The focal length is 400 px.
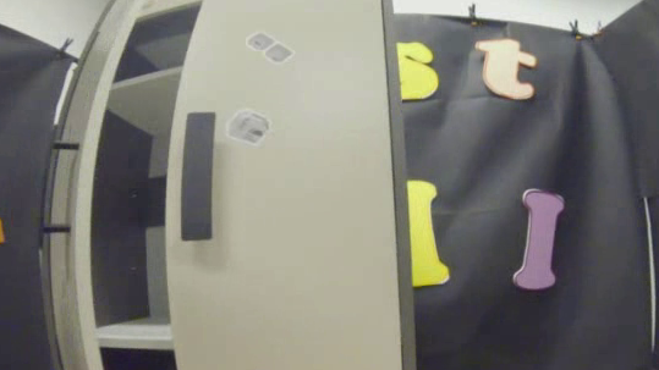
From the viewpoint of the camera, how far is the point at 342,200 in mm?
435

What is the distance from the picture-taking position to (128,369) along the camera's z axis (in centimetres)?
58.0

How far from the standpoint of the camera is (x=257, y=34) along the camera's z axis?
1.500ft

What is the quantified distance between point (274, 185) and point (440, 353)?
0.711 meters

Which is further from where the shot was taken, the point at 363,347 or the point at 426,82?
the point at 426,82

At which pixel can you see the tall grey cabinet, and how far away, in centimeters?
[138, 203], 75.4 centimeters

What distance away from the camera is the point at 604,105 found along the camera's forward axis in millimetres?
977

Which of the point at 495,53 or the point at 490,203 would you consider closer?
the point at 490,203

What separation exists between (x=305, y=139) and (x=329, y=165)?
0.141ft

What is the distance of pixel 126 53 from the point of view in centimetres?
66.3

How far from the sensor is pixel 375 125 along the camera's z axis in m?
0.472

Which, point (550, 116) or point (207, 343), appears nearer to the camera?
point (207, 343)

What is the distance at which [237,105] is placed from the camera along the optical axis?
0.424 metres

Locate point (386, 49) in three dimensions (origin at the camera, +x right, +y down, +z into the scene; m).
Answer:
(0.069, -0.214, 0.506)

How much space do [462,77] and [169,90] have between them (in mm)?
794

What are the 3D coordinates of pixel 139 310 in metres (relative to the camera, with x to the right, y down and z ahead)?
(-0.400, 0.263, 0.702)

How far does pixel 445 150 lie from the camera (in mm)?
978

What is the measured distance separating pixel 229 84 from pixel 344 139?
0.152 metres
